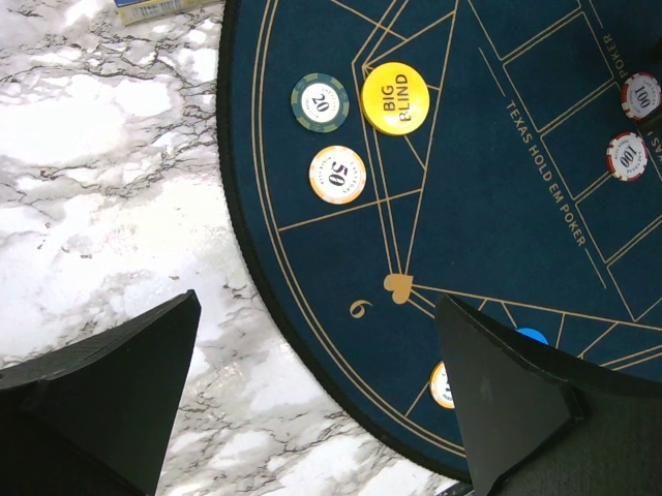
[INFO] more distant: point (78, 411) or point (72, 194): point (72, 194)
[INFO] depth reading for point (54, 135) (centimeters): 24.5
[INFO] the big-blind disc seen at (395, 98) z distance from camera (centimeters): 28.5
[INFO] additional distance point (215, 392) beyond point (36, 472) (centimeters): 20.6
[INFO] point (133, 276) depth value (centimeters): 25.9
